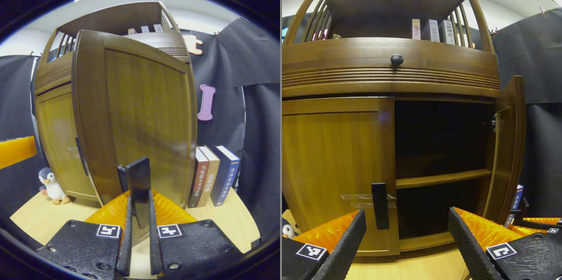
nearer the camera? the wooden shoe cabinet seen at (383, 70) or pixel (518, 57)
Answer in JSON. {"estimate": "wooden shoe cabinet seen at (383, 70)"}
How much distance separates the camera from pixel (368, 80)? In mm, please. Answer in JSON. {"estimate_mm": 297}
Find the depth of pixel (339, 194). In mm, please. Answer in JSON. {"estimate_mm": 319}
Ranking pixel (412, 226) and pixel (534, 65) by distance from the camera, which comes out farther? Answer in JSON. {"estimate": "pixel (534, 65)"}
